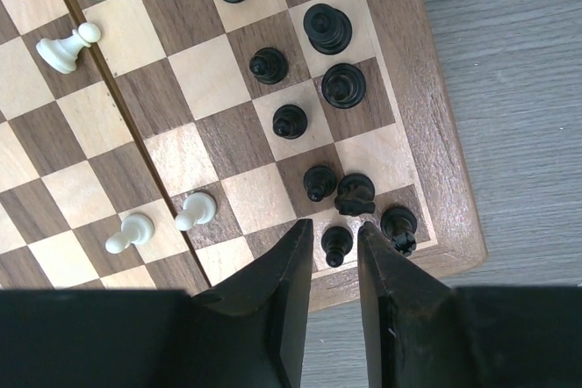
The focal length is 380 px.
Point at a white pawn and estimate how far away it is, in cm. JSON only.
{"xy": [59, 50], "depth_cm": 16.1}
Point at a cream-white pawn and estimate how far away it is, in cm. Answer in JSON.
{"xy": [198, 205], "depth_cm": 18.2}
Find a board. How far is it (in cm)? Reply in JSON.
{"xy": [61, 175], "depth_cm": 19.1}
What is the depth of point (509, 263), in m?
0.218
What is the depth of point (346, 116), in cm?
17.5
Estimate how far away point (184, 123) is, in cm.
17.9
